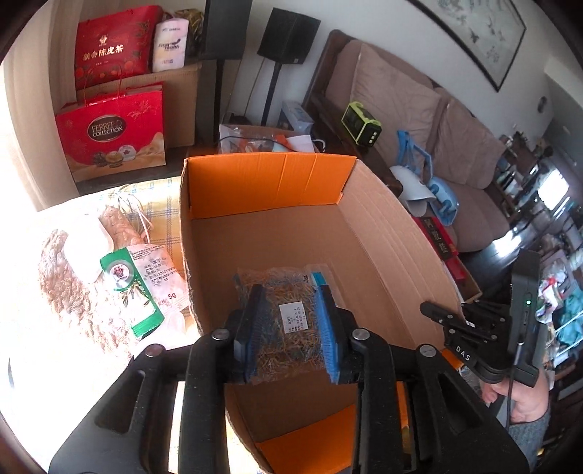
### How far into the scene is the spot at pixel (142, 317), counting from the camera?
~16.1 centimetres.

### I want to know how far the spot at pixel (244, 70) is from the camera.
~75.6 centimetres.

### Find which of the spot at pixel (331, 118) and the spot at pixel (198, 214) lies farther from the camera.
The spot at pixel (331, 118).

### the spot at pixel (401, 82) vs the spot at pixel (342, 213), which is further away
The spot at pixel (401, 82).

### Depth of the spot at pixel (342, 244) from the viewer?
~32.1 centimetres.

